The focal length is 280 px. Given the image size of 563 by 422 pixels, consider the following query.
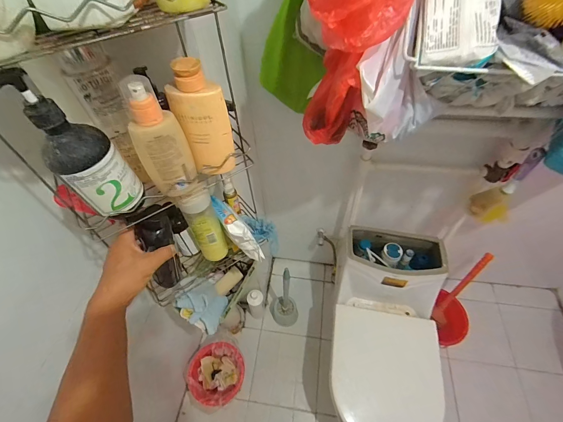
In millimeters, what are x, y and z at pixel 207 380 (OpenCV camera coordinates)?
(-323, 741, 1201)

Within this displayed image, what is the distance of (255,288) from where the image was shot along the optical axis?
1332mm

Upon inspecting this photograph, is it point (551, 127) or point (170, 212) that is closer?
point (170, 212)

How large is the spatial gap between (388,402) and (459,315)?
2.126 ft

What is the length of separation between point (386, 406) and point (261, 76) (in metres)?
1.08

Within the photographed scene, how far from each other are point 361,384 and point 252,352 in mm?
620

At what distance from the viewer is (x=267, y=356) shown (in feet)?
4.52

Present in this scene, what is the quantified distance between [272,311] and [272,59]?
123.5cm

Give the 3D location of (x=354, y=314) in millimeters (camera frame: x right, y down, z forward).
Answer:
(273, 389, 1035)

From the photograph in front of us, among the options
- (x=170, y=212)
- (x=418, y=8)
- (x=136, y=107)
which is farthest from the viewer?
(x=170, y=212)

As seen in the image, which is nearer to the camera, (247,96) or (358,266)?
(247,96)

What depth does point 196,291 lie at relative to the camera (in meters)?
0.74

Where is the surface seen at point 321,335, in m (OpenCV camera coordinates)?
(0.211, 0.652, 1.444)

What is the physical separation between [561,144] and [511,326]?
51.07 inches

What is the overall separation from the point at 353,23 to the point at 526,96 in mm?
321

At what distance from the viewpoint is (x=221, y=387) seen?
3.905ft

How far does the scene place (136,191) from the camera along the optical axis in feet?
1.29

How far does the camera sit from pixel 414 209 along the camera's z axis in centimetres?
115.6

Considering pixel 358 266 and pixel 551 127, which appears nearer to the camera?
pixel 551 127

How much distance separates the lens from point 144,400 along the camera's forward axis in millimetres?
1165

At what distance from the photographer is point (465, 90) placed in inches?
17.88

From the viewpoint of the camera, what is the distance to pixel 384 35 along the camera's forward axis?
32.1 centimetres

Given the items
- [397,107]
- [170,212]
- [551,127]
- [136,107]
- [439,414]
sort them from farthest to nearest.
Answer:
1. [439,414]
2. [551,127]
3. [170,212]
4. [397,107]
5. [136,107]
